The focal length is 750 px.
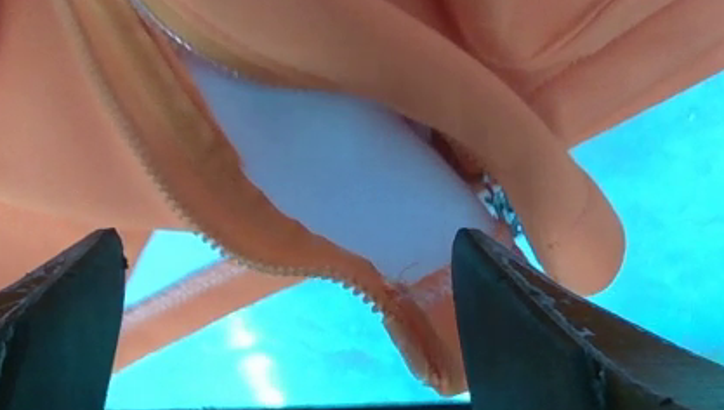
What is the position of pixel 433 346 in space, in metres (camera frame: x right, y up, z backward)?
(0.015, -0.030, -0.165)

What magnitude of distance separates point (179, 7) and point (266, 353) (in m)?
0.161

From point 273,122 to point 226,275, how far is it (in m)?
0.108

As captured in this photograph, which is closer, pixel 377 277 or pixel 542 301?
pixel 542 301

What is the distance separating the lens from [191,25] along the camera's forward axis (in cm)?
14.8

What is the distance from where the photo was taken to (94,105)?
7.94 inches

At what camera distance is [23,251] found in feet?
0.827

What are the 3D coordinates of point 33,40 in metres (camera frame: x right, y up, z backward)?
(-0.089, 0.044, -0.193)

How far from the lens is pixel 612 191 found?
0.219 meters

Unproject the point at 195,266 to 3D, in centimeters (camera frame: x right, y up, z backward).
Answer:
(-5.7, -2.1, -25.5)

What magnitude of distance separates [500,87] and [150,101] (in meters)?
0.074

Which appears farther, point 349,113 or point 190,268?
point 190,268

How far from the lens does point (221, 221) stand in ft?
0.497

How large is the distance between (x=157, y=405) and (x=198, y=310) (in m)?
0.063

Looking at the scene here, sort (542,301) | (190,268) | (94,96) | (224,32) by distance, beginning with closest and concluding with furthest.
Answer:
(542,301) → (224,32) → (94,96) → (190,268)

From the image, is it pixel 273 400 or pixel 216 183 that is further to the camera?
pixel 273 400

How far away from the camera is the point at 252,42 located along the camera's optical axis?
0.489ft

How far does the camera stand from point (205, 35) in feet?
0.489

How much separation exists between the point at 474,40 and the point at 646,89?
0.049 meters

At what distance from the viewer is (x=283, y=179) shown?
0.518 ft

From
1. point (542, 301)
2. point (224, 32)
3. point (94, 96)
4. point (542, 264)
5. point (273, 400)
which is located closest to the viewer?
point (542, 301)

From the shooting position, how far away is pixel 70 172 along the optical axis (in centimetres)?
21.2

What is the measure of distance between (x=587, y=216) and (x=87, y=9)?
0.376 feet
